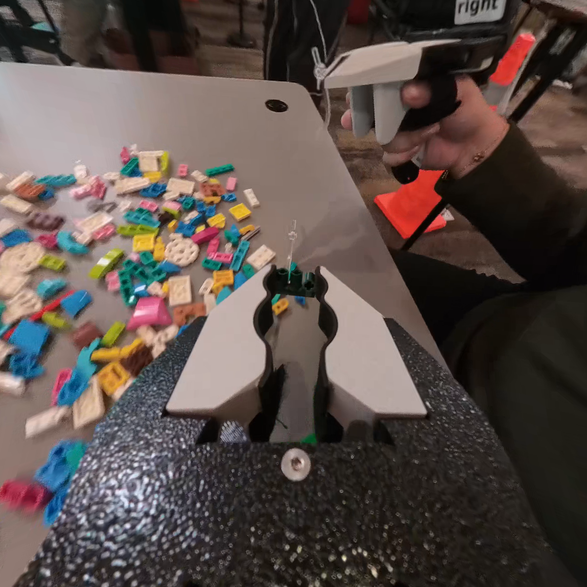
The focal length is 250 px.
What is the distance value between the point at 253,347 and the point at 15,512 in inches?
6.92

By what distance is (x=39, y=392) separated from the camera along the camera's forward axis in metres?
0.159

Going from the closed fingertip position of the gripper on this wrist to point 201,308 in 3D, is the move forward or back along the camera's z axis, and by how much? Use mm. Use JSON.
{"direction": "forward", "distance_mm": 44}

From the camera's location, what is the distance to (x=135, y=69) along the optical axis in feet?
4.099

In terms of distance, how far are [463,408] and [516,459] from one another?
0.706 feet

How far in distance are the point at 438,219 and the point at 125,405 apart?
153.7 centimetres

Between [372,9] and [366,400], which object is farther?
[372,9]

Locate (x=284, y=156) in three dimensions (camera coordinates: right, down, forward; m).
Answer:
(-0.011, -0.176, 0.315)

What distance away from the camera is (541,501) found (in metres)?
0.180

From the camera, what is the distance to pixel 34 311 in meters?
0.177

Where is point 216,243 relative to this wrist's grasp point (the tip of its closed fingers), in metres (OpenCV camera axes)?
(-0.072, -0.031, 0.077)

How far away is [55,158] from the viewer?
254 millimetres

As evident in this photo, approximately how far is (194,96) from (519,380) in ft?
1.663

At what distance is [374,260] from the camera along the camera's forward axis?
0.254 metres

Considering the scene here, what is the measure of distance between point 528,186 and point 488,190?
3.5cm

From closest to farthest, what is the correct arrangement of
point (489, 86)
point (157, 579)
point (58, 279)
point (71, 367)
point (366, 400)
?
1. point (157, 579)
2. point (366, 400)
3. point (71, 367)
4. point (58, 279)
5. point (489, 86)

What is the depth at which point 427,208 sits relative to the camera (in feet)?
3.917

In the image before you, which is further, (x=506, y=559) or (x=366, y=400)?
(x=366, y=400)

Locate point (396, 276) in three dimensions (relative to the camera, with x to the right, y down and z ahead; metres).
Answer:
(0.103, -0.017, 0.248)

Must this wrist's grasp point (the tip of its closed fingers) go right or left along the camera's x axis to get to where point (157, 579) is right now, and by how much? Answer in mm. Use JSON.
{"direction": "left", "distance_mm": 21}

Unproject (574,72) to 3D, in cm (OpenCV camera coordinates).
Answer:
(311.9, -245.3, 273.5)

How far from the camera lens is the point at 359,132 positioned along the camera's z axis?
219mm

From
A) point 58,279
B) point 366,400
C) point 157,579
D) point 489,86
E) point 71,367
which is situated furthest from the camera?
point 489,86

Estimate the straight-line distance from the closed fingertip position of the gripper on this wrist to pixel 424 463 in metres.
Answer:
0.115

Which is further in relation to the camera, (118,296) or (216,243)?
(216,243)

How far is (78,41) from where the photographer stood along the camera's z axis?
126.4 cm

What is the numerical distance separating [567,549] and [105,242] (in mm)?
417
